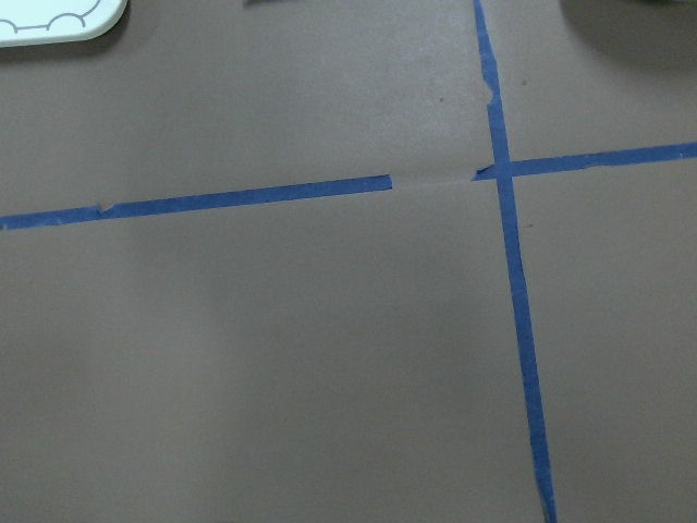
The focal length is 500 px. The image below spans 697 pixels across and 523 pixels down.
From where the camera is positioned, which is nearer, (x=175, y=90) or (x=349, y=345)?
(x=349, y=345)

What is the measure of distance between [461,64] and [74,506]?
0.37 m

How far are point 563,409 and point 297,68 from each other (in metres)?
0.28

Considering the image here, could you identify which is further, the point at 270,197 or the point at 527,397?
the point at 270,197

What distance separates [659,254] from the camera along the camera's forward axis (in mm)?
311

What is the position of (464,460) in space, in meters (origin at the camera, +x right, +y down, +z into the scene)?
(0.069, 0.120, 0.302)

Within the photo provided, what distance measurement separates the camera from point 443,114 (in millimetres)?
330

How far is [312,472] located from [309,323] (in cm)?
9.0

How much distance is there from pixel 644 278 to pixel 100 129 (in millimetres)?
366

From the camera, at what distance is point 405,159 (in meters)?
0.33

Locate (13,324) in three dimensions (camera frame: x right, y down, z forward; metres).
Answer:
(-0.220, 0.042, 0.328)

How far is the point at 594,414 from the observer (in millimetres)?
301

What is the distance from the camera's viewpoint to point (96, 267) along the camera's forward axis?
330mm

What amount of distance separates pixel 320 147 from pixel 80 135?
0.17 metres

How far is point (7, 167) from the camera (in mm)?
342

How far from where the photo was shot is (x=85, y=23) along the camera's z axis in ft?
1.14

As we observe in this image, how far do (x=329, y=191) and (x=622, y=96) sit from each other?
0.20m

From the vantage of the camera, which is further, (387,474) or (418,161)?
(418,161)

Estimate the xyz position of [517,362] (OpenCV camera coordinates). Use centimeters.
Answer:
(10.3, 6.3, 30.8)

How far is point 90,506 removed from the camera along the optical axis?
31.1 centimetres

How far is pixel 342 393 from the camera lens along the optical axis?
0.31 metres
